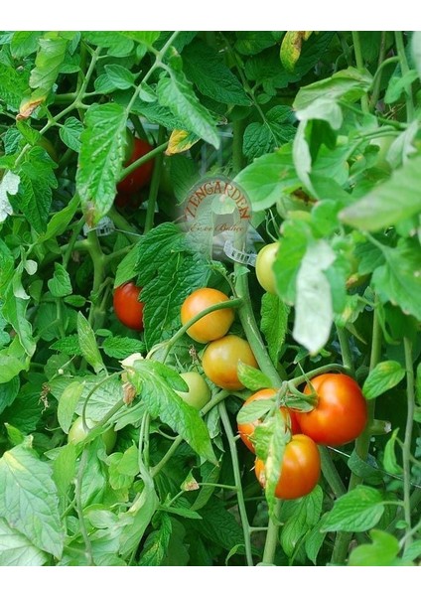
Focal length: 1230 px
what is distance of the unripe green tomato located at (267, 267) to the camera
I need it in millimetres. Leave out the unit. 1191
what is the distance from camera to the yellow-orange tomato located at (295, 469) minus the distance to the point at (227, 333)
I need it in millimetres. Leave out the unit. -179
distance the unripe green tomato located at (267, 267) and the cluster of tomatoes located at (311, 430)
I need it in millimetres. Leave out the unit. 163
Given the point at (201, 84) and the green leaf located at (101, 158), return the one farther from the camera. point at (201, 84)
